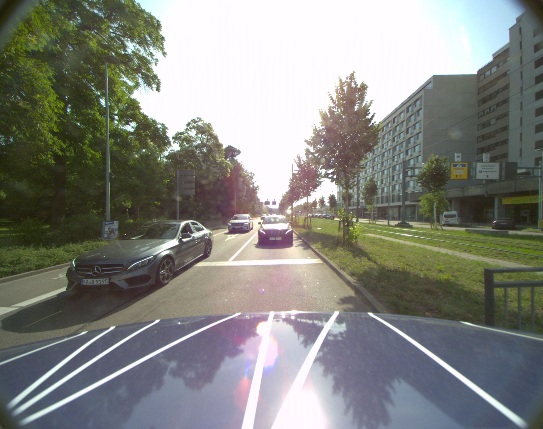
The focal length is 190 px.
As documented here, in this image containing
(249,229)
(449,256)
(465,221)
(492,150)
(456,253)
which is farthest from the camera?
(492,150)

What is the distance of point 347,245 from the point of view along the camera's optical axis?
7902 mm

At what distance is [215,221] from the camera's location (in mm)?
23812

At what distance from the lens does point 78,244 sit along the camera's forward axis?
8625mm

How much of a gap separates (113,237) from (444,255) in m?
14.3

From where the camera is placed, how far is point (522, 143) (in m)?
34.0

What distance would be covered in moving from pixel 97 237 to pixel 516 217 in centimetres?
5527

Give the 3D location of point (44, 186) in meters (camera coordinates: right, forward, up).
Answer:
(-39.12, 32.75, 5.17)

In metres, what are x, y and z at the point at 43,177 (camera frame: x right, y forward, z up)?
(-33.23, 27.63, 5.68)

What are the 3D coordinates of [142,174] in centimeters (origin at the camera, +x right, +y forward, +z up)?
(-848, 1240, 275)

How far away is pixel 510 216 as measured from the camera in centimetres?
3298

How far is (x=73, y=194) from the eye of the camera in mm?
24399

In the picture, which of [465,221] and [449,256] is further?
[465,221]

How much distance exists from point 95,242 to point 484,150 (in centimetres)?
6921

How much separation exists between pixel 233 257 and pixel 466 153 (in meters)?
61.9

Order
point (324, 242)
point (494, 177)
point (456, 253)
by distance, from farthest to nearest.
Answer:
point (494, 177) > point (324, 242) > point (456, 253)

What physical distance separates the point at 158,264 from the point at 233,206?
125 feet

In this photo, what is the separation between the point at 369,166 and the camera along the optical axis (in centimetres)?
7078

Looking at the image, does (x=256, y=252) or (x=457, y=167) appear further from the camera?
(x=457, y=167)

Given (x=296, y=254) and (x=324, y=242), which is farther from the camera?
(x=324, y=242)

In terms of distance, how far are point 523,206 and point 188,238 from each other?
51.7 meters

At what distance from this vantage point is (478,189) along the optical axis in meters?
31.6

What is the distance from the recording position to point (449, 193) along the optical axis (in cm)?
3673
